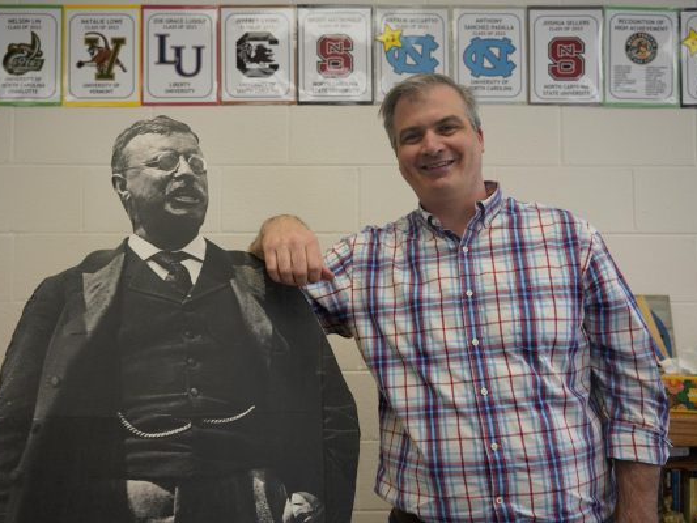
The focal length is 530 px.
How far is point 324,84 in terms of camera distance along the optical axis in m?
1.67

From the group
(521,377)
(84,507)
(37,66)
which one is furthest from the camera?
(37,66)

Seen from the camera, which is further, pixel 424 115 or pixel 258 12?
pixel 258 12

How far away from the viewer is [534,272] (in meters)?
1.11

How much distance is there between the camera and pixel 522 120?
5.62 ft

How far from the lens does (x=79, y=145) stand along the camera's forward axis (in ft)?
5.36

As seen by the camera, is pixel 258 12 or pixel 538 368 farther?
pixel 258 12

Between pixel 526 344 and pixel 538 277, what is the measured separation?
140 millimetres

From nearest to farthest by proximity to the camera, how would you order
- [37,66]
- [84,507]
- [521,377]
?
[84,507] → [521,377] → [37,66]

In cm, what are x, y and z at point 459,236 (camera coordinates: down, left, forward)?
(-6, -25, 118)

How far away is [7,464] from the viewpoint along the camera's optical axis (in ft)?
2.93

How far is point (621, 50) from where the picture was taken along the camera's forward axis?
1.75 metres

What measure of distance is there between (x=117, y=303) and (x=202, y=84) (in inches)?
36.4

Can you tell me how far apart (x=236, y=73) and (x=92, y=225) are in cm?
65

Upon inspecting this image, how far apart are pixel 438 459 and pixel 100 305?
0.72m

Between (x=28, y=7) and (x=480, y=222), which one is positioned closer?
(x=480, y=222)

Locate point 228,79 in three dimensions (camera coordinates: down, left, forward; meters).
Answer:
(-0.58, 0.38, 1.65)

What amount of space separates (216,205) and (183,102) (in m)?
0.34

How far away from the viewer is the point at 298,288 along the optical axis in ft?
3.45

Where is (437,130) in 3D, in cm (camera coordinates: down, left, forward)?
(-29, -20, 117)

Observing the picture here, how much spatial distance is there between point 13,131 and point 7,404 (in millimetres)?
1075

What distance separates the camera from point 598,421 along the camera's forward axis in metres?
1.13

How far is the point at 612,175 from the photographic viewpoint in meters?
1.74
